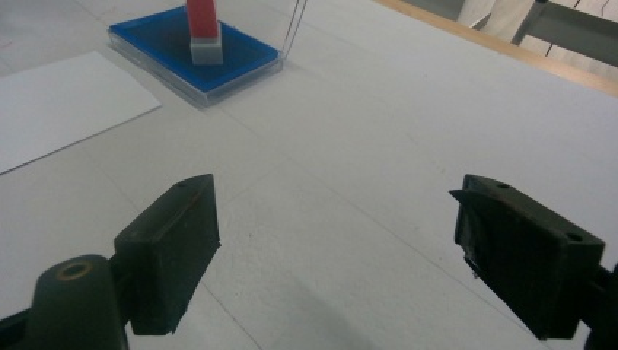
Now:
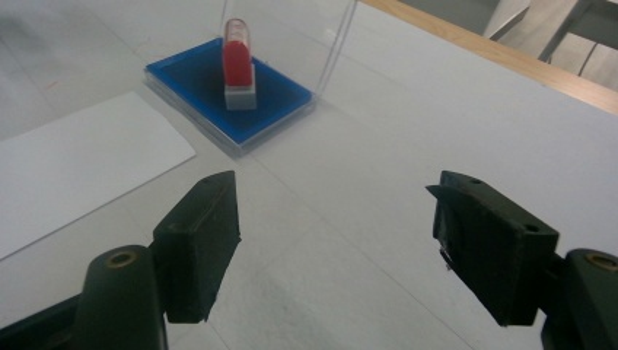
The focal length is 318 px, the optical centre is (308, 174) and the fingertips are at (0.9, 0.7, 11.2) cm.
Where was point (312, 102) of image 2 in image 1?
[279, 60]
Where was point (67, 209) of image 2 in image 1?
[21, 152]
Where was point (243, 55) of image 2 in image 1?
[208, 9]
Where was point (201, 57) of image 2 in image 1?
[167, 21]
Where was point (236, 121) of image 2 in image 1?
[202, 73]
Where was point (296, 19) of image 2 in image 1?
out of view
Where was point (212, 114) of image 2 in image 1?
[177, 67]
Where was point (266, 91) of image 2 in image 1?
[232, 49]
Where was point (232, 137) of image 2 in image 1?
[198, 87]
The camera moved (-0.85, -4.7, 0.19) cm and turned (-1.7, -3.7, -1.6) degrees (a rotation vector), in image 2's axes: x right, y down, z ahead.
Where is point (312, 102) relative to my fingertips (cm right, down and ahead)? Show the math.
Match in image 1: (279, 60)
Lens distortion: small
Corrected for the turn = (279, 60) rotated by (1.7, 3.7, 1.6) degrees = (303, 49)
Shift in y = 49 - 102 = -53 px
Pixels from centre = 49 - 174 = -125 px
Depth = (focal length · move down - pixels from centre · move ahead) / shift = (318 · (-4.7) - (-125) · 0.19) / (-53) = (-1494.6 - (-23.75)) / (-53) = -1470.85 / (-53) = 27.8 cm
Right of the camera = (x - centre x) · depth / focal length = (312 - 308) · 27.8 / 318 = 0.3 cm
Down from the camera = (y - centre y) · depth / focal length = (102 - 174) · 27.8 / 318 = -6.3 cm
Offset = (right, down, depth) - fingertips = (0.3, -6.3, 27.8) - (0.9, 0.7, 11.2) = (-0.6, -7.0, 16.6) cm
Would the fingertips close on that exact spot? no
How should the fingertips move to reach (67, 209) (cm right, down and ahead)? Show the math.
Match in image 1: (21, 152)
Lens distortion: small
Corrected for the turn = (21, 152) rotated by (1.7, 3.7, 1.6) degrees = (56, 137)
Shift in y = 137 - 209 = -72 px
Pixels from centre = 137 - 174 = -37 px
Depth = (focal length · move down - pixels from centre · move ahead) / shift = (318 · (-4.7) - (-37) · 0.19) / (-72) = (-1494.6 - (-7.03)) / (-72) = -1487.57 / (-72) = 20.7 cm
Right of the camera ≈ -15.9 cm
Down from the camera ≈ 2.3 cm
Offset = (right, down, depth) - fingertips = (-15.9, 2.3, 20.7) - (0.9, 0.7, 11.2) = (-16.8, 1.6, 9.5) cm
Would the fingertips close on that exact spot? no
